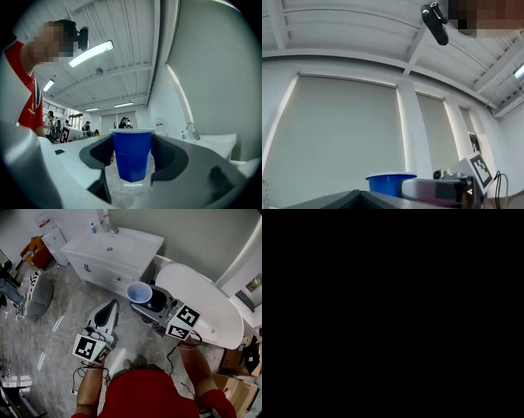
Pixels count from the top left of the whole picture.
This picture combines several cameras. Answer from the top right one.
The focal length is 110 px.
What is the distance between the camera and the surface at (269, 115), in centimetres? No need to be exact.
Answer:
72 cm
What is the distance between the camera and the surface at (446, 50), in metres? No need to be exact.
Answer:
1.86 m
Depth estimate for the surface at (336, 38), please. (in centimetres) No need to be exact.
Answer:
148 cm
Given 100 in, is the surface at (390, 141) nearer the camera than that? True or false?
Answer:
true
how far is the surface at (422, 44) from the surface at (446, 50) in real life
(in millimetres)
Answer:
513 mm
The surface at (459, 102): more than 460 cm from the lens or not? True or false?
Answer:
false
